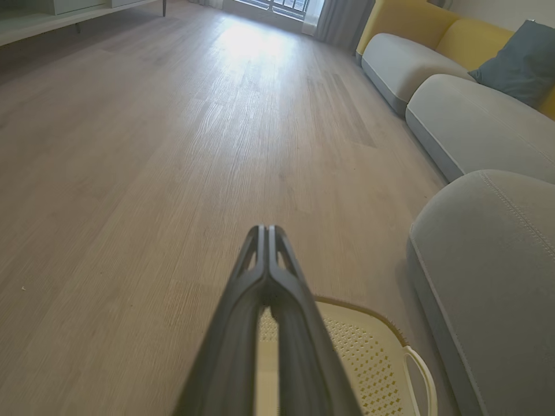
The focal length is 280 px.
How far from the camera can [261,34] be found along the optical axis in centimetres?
257.5

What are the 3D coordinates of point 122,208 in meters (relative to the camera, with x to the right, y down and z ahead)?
(-0.382, 0.001, 0.692)

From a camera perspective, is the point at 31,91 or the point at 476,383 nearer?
the point at 476,383

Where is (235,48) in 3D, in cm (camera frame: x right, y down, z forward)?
(-30.7, -116.9, 202.4)

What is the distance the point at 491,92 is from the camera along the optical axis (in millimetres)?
1343

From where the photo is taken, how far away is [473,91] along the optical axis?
4.225 feet

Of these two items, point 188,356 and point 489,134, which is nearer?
point 188,356

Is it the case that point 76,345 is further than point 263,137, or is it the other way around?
point 263,137

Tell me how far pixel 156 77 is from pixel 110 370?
1259 mm

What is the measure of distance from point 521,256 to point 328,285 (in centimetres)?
37.5

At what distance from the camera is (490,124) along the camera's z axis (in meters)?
1.064

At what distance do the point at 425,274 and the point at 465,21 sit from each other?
8.422 feet

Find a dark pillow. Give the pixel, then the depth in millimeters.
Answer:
[531, 58], 1407 millimeters

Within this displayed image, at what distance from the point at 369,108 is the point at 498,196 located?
4.597 ft

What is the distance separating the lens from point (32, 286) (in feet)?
1.662

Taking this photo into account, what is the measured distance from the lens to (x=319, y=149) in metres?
1.186

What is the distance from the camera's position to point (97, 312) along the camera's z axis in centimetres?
50.7

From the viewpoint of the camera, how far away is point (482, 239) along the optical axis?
1.721ft
